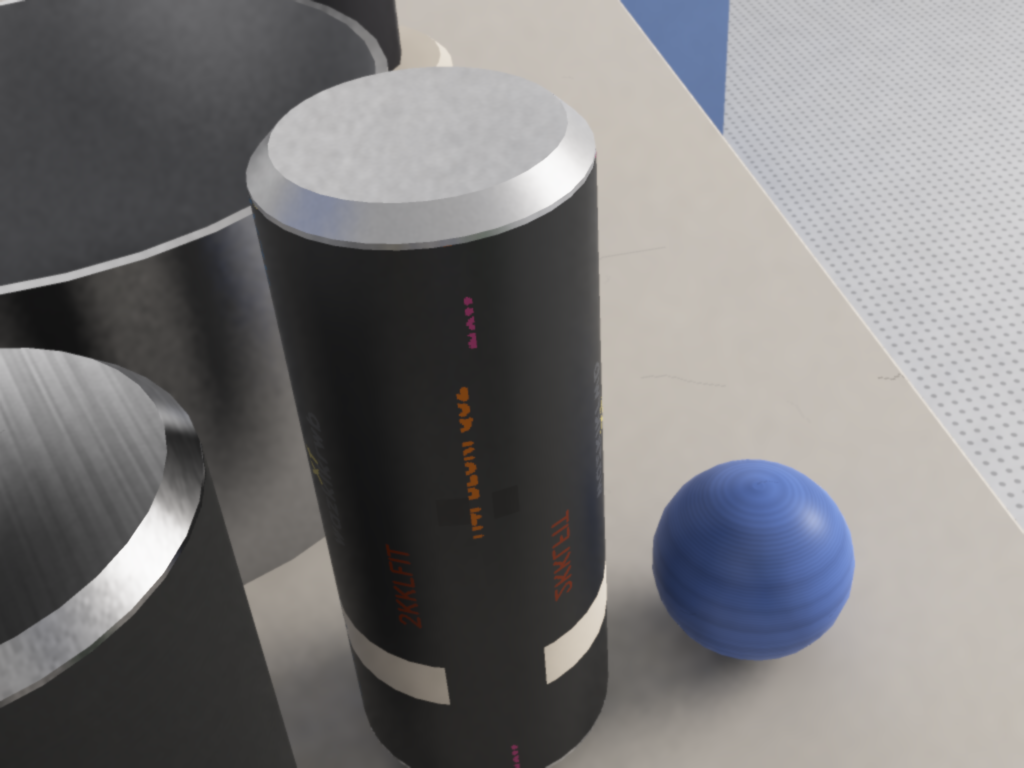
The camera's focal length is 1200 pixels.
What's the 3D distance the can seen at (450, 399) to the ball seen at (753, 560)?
It comes to 89 millimeters.
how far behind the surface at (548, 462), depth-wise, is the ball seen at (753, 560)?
My estimate is 44 millimeters.
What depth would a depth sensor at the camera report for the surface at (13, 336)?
I'd say 230 millimeters.
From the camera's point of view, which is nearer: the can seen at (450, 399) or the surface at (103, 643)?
I'd say the surface at (103, 643).
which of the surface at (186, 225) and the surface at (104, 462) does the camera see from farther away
The surface at (186, 225) is further away.
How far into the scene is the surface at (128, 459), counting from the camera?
The camera is 160 millimeters from the surface at (128, 459).
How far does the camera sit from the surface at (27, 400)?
About 172 millimeters.
